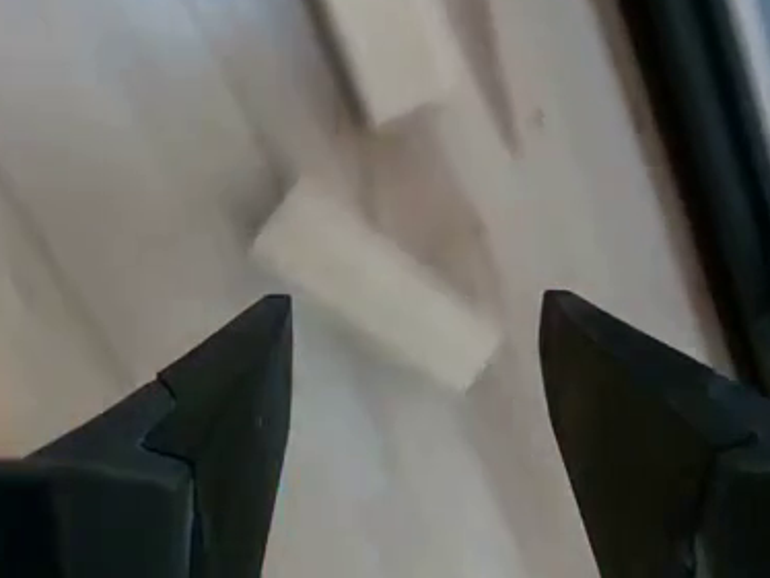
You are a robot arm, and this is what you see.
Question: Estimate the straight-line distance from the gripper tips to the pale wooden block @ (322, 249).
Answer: 7.1 centimetres.

